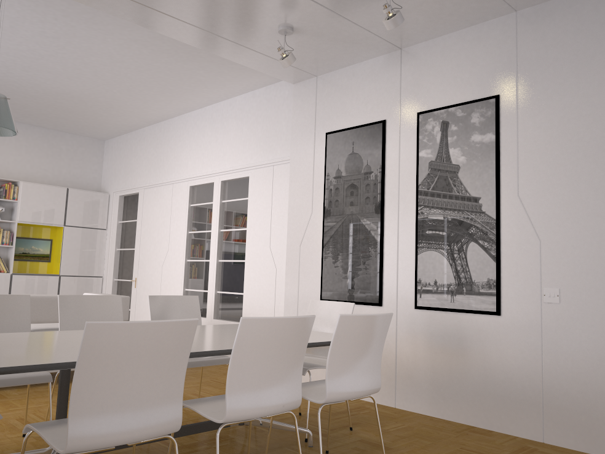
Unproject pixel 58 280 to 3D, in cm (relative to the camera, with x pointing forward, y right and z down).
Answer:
(902, -403, 88)

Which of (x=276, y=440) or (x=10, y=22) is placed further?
(x=10, y=22)

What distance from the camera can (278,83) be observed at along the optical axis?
668cm

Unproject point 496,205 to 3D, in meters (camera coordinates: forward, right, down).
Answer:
(4.36, 1.55, -0.17)

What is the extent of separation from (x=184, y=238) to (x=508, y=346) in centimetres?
496

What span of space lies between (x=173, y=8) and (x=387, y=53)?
2.07 m

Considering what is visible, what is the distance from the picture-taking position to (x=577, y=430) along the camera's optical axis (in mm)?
3809

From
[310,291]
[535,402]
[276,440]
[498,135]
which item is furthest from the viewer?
[310,291]

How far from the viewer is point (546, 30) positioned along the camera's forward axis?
420 cm

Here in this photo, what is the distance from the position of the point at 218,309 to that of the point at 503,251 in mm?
4050

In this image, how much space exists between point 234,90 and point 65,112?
3.03 metres

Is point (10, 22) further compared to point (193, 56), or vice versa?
point (193, 56)

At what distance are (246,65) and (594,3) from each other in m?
3.26

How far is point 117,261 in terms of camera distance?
936 centimetres

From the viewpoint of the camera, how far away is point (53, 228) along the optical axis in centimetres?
930

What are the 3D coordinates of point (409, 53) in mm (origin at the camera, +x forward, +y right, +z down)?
(5111, 1014, -1635)

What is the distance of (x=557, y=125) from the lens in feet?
13.4

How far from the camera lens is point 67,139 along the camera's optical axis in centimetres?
959

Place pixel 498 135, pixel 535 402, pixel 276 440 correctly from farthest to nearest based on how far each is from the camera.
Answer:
pixel 498 135
pixel 535 402
pixel 276 440

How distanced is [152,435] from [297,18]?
3.64m

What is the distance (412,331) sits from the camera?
4820mm

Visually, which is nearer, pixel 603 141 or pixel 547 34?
pixel 603 141

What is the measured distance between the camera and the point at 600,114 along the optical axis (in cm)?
387
